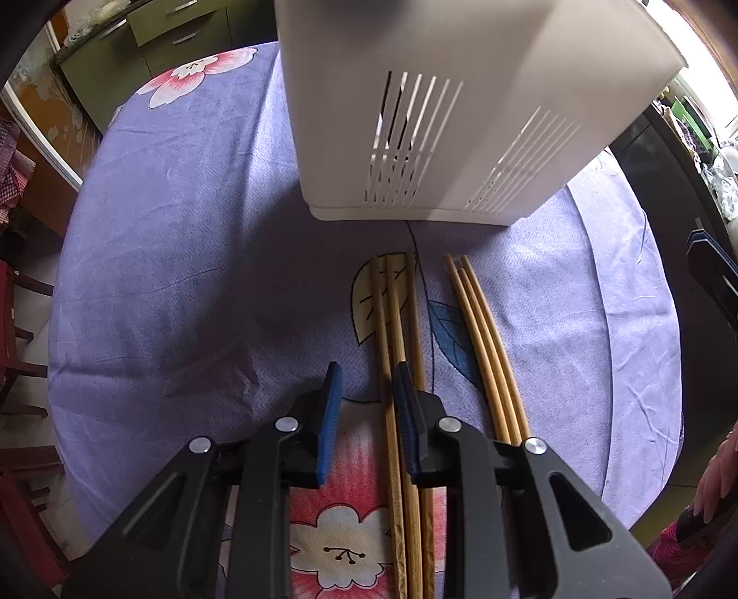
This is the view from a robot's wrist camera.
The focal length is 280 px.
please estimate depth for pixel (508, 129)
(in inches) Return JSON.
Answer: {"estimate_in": 3.1}
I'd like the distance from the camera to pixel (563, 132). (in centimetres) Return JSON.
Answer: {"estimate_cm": 7.5}
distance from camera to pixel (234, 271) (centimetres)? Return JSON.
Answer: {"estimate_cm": 13.8}
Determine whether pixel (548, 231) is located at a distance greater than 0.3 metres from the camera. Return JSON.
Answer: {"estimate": false}
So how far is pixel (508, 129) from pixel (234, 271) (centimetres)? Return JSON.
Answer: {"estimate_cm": 14.2}
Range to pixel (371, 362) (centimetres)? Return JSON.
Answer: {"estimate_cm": 13.5}
